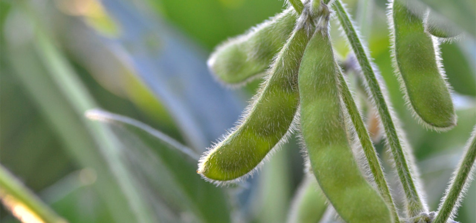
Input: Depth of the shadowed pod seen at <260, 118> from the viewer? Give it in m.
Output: 0.176 metres
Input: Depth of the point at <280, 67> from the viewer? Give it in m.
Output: 0.173 metres
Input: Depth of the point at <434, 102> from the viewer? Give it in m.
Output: 0.180 metres
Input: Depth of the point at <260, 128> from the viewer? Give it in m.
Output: 0.176 metres
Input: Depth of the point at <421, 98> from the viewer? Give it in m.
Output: 0.180 metres
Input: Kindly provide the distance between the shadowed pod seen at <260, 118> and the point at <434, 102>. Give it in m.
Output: 0.043 metres
